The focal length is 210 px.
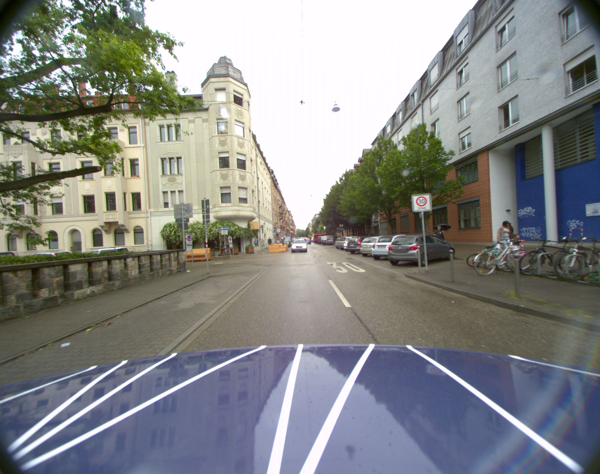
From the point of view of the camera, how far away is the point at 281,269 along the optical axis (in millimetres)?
11556

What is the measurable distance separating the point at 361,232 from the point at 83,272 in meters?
47.7

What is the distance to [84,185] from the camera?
890 inches

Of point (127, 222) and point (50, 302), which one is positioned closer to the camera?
point (50, 302)

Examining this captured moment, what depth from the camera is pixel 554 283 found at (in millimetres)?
5438

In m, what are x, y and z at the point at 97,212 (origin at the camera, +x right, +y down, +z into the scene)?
(-21.85, -2.89, 22.63)

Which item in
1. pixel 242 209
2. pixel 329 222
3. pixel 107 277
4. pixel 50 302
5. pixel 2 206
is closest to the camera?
pixel 50 302

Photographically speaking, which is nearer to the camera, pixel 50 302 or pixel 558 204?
pixel 50 302

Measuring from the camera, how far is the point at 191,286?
25.4 feet

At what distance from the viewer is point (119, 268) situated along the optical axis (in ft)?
22.7

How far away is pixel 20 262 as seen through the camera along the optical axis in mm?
9744

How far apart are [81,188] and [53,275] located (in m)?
25.7

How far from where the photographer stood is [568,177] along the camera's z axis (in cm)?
1143

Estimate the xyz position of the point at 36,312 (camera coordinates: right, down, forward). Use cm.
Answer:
(-591, 163, 470)

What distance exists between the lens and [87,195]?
22.6 metres

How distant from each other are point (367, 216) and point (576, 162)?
18717 mm

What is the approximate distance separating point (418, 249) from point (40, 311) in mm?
10620

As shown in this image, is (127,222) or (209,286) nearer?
(209,286)

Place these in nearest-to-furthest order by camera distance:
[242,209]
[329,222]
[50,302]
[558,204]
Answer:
[50,302], [558,204], [242,209], [329,222]

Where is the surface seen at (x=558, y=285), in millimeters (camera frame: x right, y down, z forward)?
(6520, 1160, 5346)

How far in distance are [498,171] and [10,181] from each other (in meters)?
26.6

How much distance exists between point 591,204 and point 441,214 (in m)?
10.7

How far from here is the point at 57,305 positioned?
515cm
